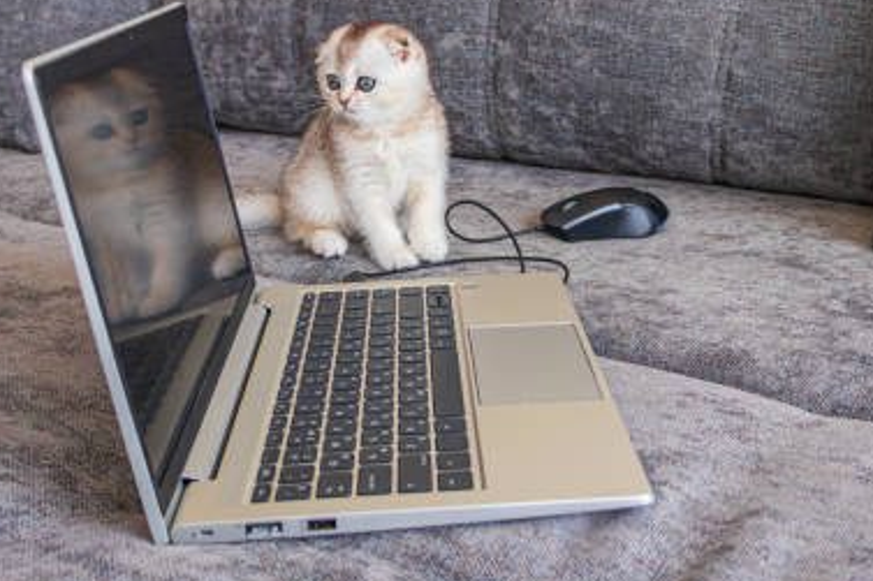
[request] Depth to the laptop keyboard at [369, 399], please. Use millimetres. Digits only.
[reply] 550
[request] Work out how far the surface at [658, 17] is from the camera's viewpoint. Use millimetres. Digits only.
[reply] 881
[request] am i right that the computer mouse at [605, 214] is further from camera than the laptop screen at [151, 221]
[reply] Yes.
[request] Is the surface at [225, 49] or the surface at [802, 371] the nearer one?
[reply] surface at [802, 371]
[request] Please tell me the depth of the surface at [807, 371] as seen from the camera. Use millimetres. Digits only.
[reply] 628
